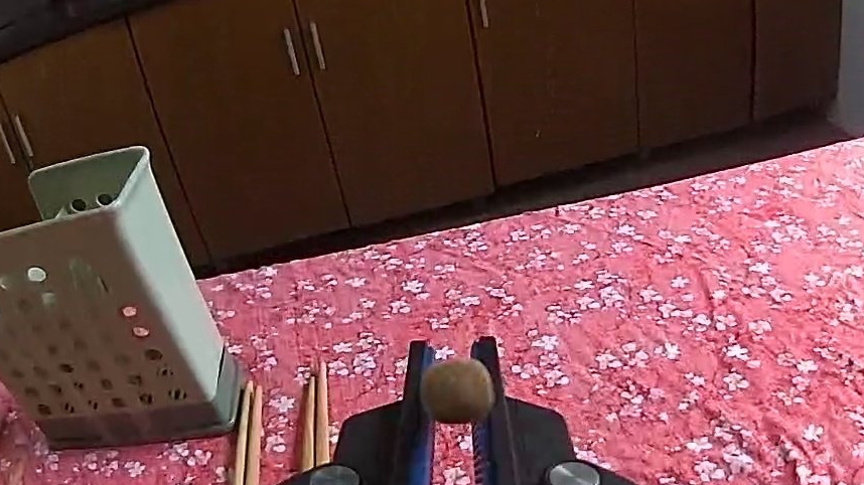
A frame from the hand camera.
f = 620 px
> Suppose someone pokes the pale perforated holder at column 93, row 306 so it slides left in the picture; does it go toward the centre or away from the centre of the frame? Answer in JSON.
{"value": "away from the centre"}
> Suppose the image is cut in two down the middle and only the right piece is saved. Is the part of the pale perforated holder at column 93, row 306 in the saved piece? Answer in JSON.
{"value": "no"}
